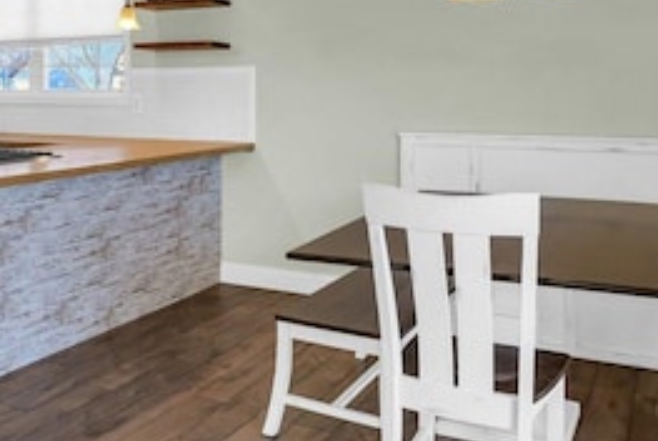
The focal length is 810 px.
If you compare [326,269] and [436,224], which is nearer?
[436,224]

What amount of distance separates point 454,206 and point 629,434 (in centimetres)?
161

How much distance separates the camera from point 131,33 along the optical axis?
5.16 m

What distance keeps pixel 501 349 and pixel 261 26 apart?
2838 millimetres

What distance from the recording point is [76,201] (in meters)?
3.76

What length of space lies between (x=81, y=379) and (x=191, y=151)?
141 cm

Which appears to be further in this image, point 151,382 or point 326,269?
point 326,269

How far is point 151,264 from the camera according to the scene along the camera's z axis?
4.41 meters

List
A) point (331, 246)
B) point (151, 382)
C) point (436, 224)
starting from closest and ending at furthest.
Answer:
point (436, 224) → point (331, 246) → point (151, 382)

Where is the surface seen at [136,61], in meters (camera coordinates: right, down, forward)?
(-1.28, -1.05, 5.15)

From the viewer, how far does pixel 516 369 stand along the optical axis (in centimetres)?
242

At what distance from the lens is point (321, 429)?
3117 mm

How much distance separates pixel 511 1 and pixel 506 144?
2.41 feet

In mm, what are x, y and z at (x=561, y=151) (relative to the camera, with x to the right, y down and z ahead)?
(1140, -359, 4166)

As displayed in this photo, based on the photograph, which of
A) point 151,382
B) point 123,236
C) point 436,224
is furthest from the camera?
point 123,236

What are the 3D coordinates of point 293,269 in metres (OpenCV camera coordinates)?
(-0.23, 0.28, 4.92)

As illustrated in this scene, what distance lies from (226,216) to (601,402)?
2415 mm

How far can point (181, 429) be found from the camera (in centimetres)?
305

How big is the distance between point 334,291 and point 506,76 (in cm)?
170

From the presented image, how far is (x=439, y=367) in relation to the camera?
2.32 meters

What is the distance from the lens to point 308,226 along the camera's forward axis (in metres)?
4.84

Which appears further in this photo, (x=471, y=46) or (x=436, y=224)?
(x=471, y=46)

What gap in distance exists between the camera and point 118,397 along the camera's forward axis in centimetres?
330
